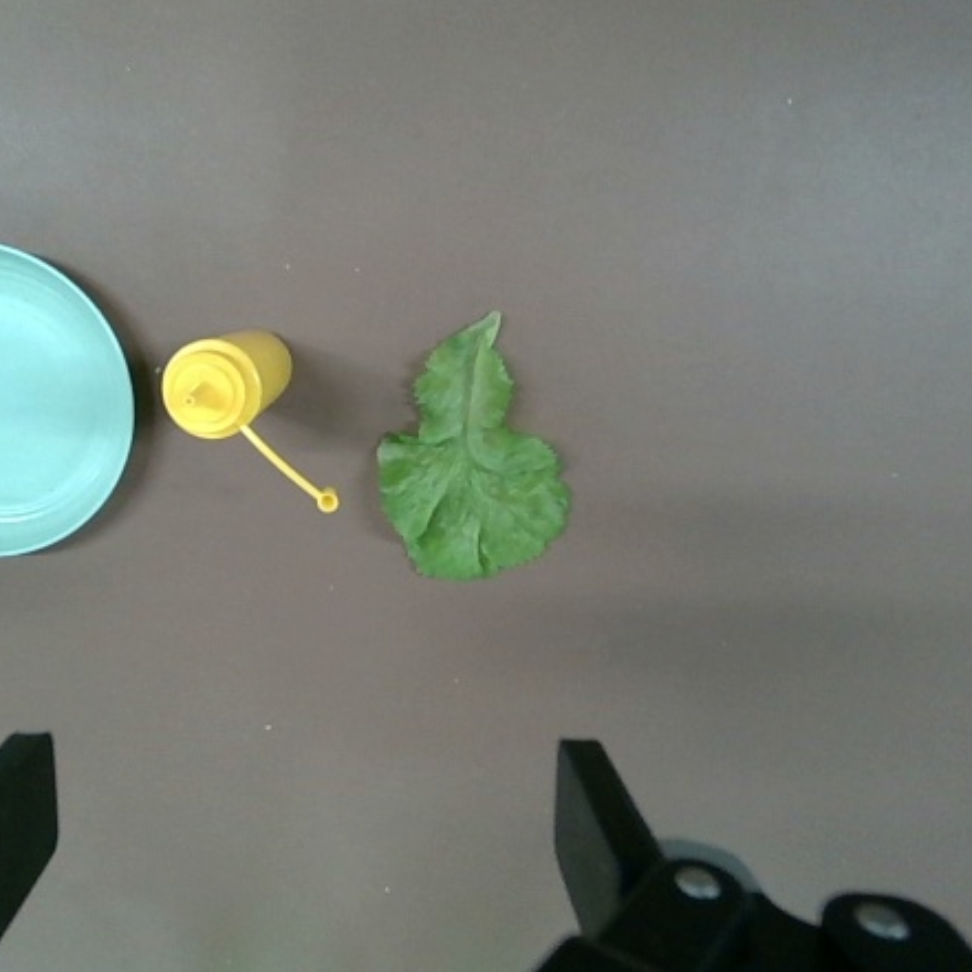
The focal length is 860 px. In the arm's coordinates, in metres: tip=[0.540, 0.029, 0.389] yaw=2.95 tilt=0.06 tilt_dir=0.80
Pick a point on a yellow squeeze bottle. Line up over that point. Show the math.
Yellow squeeze bottle: at (221, 382)
Spot straight below the gripper: (367, 440)
Offset right in the picture: about -0.062 m
Offset up in the picture: about 0.051 m
Picture right, in the arm's axes = (cos(yaw), sin(yaw)) = (cos(2.95), sin(2.95)) = (-0.982, 0.190)
Picture up, in the arm's axes = (-sin(yaw), cos(yaw)) = (-0.190, -0.982)
Move = offset right * picture right + offset up * picture up = -0.062 * (-0.982, 0.190) + 0.051 * (-0.190, -0.982) = (0.051, -0.062) m
Target = tip + move = (0.540, 0.029) + (0.051, -0.062) = (0.591, -0.033) m
Distance to move = sqrt(0.051^2 + (-0.062)^2) = 0.080 m
Already lined up (within 0.02 m)? 0.080 >= 0.02, so no
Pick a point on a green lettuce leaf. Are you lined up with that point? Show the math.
Green lettuce leaf: at (477, 499)
Spot straight below the gripper: (367, 440)
Offset right in the picture: about 0.070 m
Offset up in the picture: about -0.037 m
Picture right, in the arm's axes = (cos(yaw), sin(yaw)) = (cos(2.95), sin(2.95)) = (-0.982, 0.190)
Picture up, in the arm's axes = (-sin(yaw), cos(yaw)) = (-0.190, -0.982)
Move = offset right * picture right + offset up * picture up = 0.070 * (-0.982, 0.190) + (-0.037) * (-0.190, -0.982) = (-0.062, 0.050) m
Target = tip + move = (0.540, 0.029) + (-0.062, 0.050) = (0.478, 0.079) m
Distance to move = sqrt((-0.062)^2 + 0.050^2) = 0.080 m
Lined up (within 0.02 m)? 0.080 >= 0.02, so no
